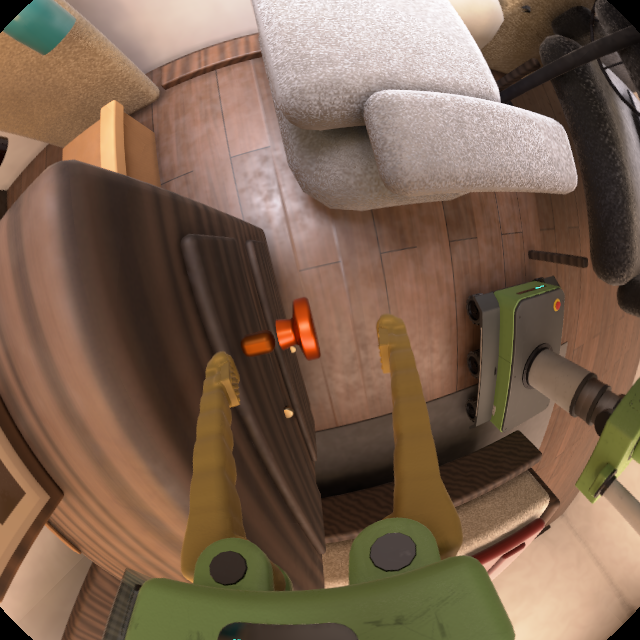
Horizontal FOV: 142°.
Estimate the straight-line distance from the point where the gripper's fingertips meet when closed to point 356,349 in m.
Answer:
0.783

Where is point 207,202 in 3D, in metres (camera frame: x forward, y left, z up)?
(0.755, 0.379, 0.396)

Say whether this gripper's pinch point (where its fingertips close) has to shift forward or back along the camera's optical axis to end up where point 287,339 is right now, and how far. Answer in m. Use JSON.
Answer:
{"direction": "forward", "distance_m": 0.076}

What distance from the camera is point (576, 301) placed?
3.180ft

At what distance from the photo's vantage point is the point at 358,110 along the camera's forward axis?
0.339m

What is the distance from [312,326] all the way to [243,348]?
7.1cm

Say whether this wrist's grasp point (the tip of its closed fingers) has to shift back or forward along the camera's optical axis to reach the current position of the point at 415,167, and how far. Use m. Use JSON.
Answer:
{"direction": "forward", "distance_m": 0.149}

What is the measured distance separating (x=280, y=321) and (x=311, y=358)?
4.7cm

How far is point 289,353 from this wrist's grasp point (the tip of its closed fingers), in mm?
469

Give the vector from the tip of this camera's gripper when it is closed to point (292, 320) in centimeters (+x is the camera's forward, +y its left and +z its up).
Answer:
(7.8, 1.7, 2.0)

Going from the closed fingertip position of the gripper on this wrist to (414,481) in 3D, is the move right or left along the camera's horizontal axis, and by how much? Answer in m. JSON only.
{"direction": "right", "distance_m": 0.033}

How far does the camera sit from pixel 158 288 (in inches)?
6.30

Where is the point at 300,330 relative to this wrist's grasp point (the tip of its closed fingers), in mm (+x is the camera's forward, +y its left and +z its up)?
(57, 7, 11)

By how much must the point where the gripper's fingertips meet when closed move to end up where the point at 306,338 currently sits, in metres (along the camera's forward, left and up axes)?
(0.058, 0.002, 0.004)

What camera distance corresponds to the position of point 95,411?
0.099 metres

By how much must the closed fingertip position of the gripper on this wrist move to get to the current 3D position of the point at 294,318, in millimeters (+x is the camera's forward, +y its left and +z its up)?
(64, 13, 21)

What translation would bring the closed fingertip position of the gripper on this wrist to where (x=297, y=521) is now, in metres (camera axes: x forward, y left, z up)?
(0.148, 0.025, -0.296)

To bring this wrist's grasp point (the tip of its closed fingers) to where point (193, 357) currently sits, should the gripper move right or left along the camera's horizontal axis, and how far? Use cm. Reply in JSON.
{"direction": "left", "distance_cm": 9.4}

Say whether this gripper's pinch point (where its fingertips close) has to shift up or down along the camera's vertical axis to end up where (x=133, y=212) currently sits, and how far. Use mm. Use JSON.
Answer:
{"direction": "up", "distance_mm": 94}

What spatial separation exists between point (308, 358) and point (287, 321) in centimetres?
4.2
